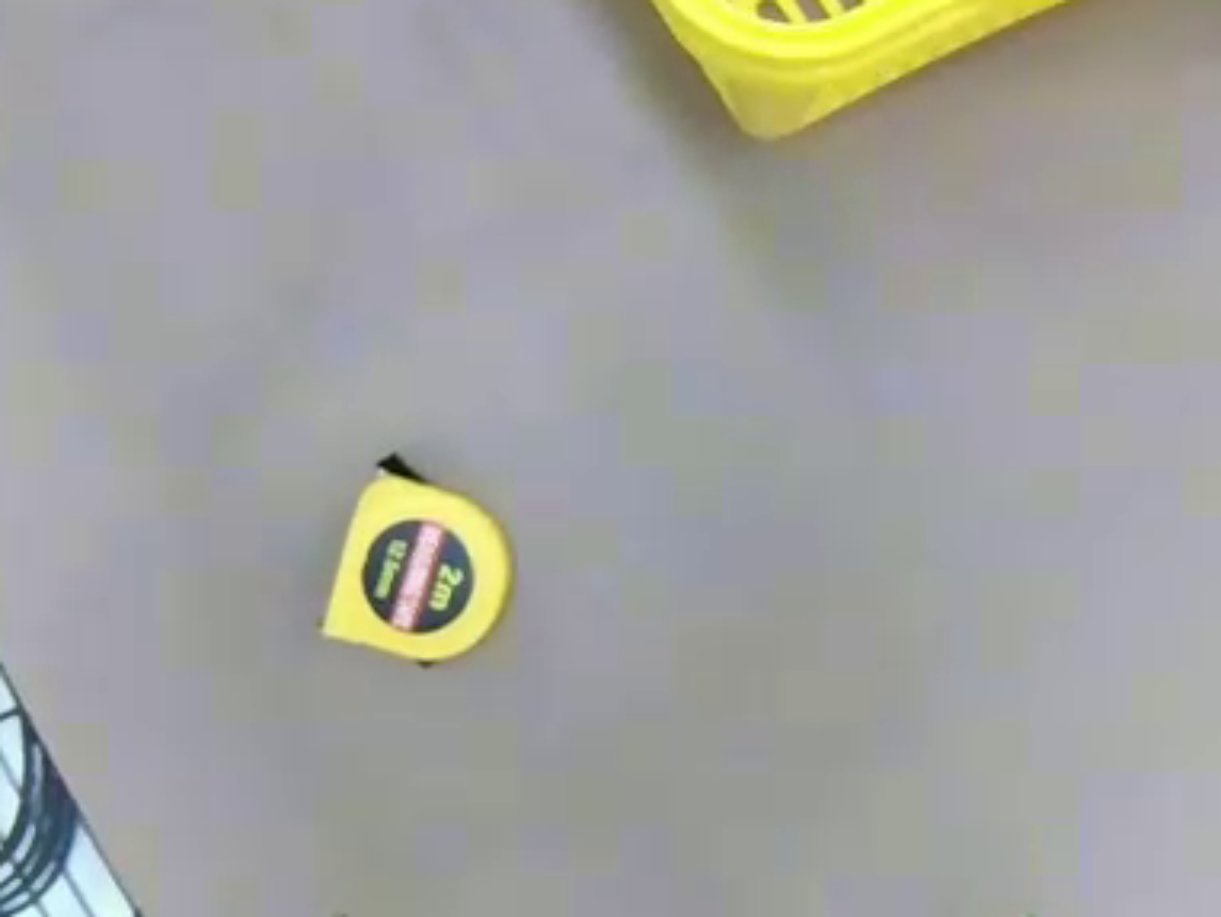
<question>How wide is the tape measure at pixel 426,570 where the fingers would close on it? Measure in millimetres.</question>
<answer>57 millimeters</answer>
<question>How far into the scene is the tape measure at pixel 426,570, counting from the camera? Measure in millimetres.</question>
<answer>387 millimeters</answer>
